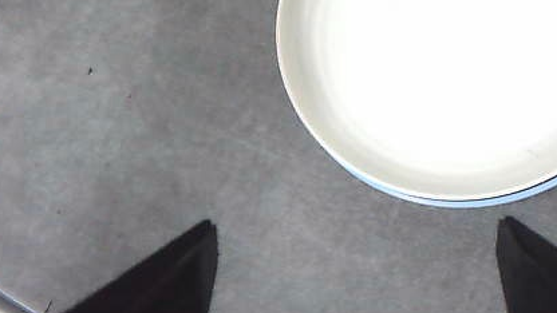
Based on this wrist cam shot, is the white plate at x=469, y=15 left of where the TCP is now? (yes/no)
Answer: No.
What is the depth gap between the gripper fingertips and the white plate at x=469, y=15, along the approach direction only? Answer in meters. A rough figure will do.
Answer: About 0.24 meters along the axis.
